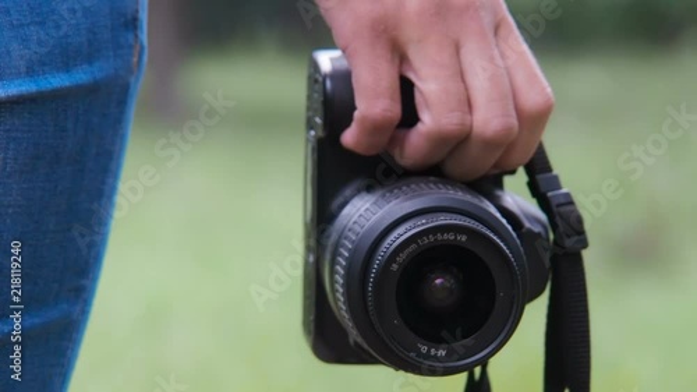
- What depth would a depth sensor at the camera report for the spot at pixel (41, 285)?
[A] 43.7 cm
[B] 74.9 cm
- B
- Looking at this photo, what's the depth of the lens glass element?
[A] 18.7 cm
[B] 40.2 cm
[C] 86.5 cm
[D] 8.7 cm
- C
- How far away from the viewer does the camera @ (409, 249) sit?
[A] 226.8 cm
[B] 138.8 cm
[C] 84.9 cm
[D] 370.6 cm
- C
